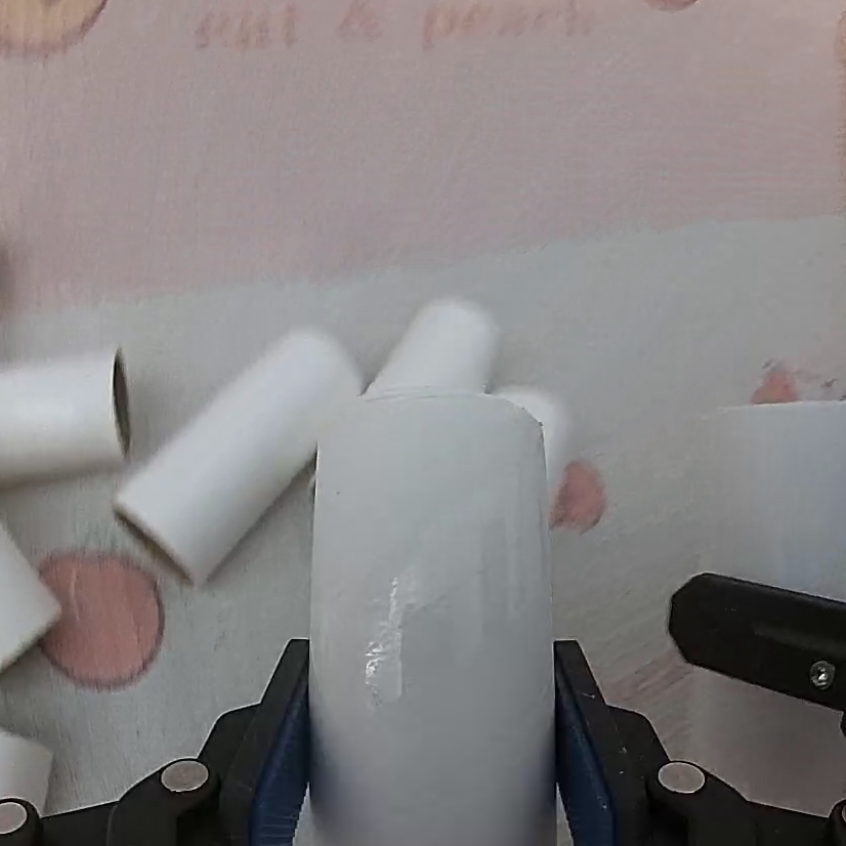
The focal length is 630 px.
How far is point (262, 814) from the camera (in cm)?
7.4
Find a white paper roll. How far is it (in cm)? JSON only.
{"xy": [434, 807], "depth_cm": 8.8}
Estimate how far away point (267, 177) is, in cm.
28.1
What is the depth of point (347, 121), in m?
0.275
